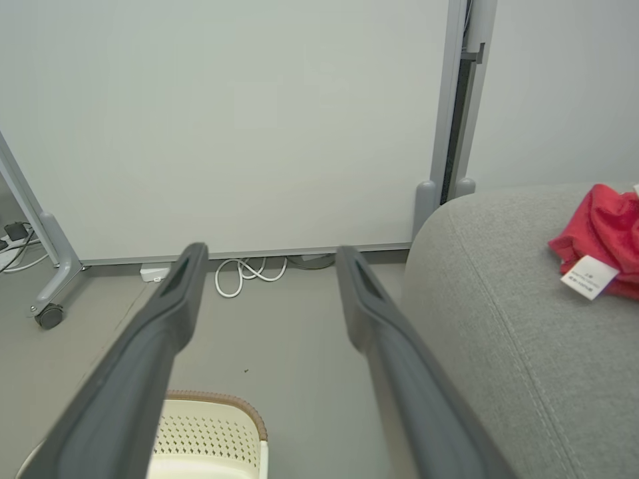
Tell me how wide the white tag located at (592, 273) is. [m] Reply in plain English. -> For the white tag located at (592, 273), the width is 0.030 metres.
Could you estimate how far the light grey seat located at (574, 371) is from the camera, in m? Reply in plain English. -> The z-distance from the camera to the light grey seat located at (574, 371) is 0.214 metres.
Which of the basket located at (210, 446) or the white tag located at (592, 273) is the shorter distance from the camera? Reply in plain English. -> In the depth comparison of the basket located at (210, 446) and the white tag located at (592, 273), the closer one is the white tag.
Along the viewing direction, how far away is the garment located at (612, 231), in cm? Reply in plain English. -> The camera sees the garment located at (612, 231) at a depth of 24.4 centimetres.
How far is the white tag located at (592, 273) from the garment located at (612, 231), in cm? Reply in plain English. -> Straight-line distance, the white tag located at (592, 273) to the garment located at (612, 231): 3.9 centimetres.
